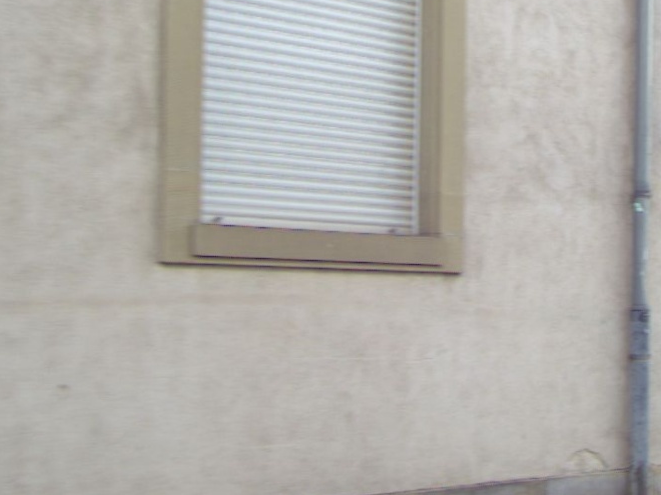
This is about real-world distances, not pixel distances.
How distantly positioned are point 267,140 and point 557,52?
1887 mm

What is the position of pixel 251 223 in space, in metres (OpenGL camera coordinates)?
(-0.37, 0.11, -4.87)

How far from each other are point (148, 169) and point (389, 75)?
5.04 feet

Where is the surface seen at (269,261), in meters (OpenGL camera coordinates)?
(-0.29, -0.07, -4.93)

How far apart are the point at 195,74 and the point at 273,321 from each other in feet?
4.02

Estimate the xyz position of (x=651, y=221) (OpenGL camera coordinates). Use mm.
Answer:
(2063, 160, -6168)

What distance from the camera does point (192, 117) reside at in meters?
4.93

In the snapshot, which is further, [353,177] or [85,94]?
[353,177]

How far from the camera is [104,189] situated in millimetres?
4586

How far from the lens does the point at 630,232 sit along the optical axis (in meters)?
5.91

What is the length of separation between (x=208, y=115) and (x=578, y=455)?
2.91 meters

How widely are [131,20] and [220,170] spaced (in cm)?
83

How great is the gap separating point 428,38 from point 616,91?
55.7 inches

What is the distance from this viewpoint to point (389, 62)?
18.0ft

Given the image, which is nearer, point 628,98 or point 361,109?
point 361,109

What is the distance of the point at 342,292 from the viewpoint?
512 centimetres

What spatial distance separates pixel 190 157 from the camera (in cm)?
490

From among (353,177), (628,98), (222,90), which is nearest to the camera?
(222,90)

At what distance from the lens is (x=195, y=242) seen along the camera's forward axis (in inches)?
186

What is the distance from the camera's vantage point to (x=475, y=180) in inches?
218

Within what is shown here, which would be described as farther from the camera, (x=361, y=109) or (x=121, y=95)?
(x=361, y=109)

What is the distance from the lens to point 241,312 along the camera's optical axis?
4.86 meters

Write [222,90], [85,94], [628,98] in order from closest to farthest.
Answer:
1. [85,94]
2. [222,90]
3. [628,98]
